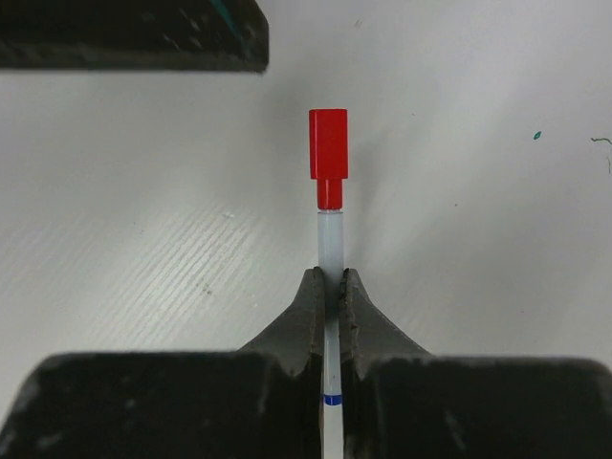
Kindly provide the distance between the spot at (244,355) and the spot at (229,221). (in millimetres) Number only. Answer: 156
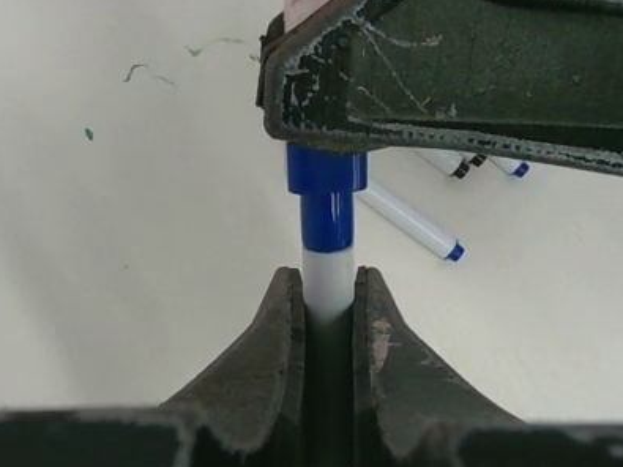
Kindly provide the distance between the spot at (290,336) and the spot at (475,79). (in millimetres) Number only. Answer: 48
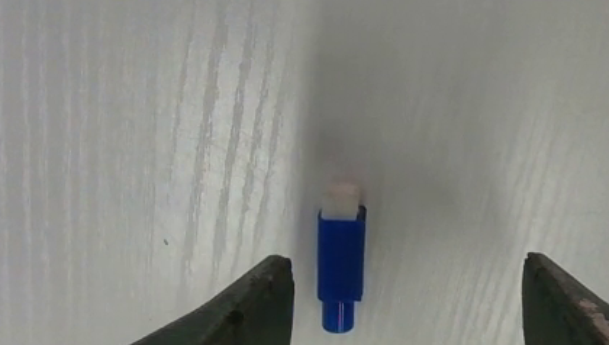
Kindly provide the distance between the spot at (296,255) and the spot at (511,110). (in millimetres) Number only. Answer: 69
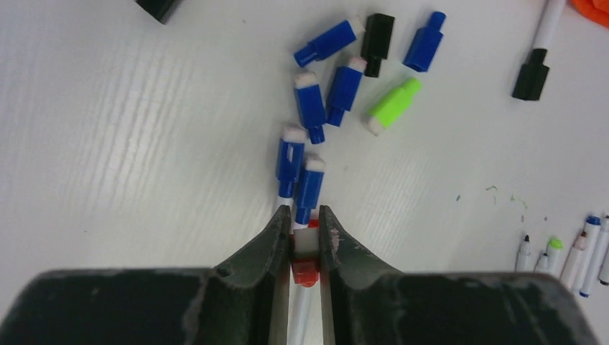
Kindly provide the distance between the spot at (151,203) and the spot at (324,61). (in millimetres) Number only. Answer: 127
